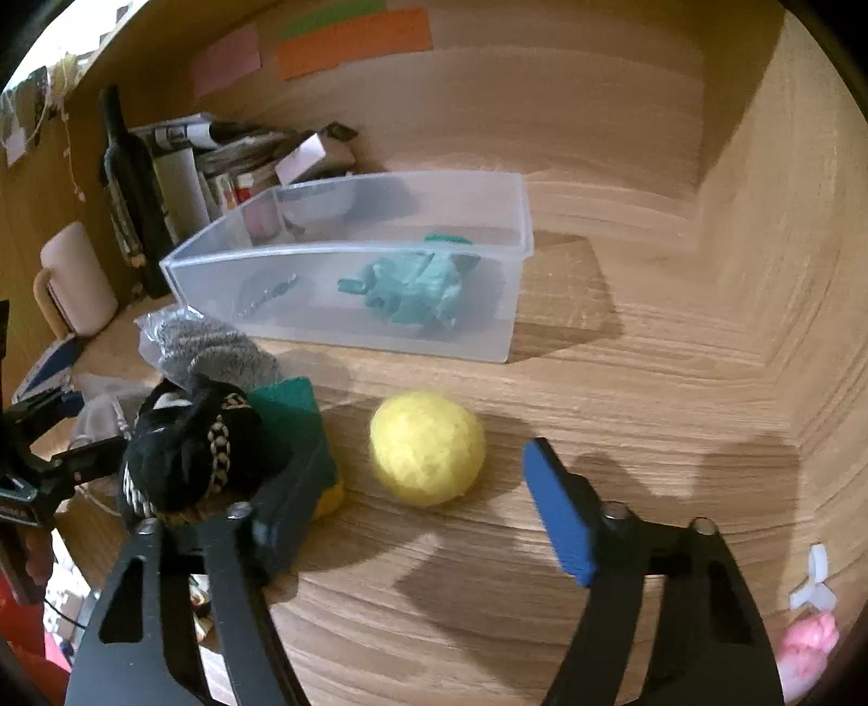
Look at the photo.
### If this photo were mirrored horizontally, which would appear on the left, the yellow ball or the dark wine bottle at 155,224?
the yellow ball

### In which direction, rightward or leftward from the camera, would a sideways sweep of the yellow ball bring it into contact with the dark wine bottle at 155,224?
leftward

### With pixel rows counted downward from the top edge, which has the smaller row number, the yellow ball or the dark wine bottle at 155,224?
the dark wine bottle

